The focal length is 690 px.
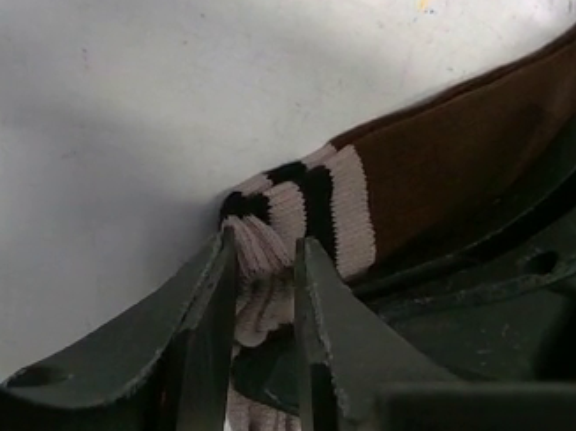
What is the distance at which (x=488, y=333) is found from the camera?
0.552 ft

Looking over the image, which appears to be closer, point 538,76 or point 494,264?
point 494,264

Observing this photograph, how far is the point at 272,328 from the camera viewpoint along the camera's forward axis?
172 mm

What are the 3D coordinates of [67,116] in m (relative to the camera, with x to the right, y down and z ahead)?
(-0.044, -0.020, 0.138)

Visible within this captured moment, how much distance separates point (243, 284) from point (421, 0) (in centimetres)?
8.8

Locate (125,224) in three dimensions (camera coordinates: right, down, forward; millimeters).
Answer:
(-36, 2, 156)

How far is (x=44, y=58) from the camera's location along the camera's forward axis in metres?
0.130

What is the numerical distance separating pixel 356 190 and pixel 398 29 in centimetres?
4.4

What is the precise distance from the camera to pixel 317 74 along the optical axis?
0.558ft

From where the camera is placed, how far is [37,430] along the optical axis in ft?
0.147

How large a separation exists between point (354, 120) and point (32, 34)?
0.287 feet

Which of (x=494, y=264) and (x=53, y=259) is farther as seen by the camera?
(x=494, y=264)

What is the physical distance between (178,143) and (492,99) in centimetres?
9.9

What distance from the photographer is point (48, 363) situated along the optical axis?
8.1 centimetres

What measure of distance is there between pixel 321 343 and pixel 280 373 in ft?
0.297

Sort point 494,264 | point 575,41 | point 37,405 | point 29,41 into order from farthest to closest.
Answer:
point 575,41 → point 494,264 → point 29,41 → point 37,405

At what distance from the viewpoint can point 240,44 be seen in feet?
0.504

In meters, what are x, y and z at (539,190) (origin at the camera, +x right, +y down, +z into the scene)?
(0.070, -0.007, 0.192)

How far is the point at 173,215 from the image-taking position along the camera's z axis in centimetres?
16.3

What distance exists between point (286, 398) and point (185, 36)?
0.094 metres

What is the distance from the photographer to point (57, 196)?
14.4 cm

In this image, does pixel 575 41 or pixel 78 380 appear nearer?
pixel 78 380

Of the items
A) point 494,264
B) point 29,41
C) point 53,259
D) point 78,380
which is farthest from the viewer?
point 494,264
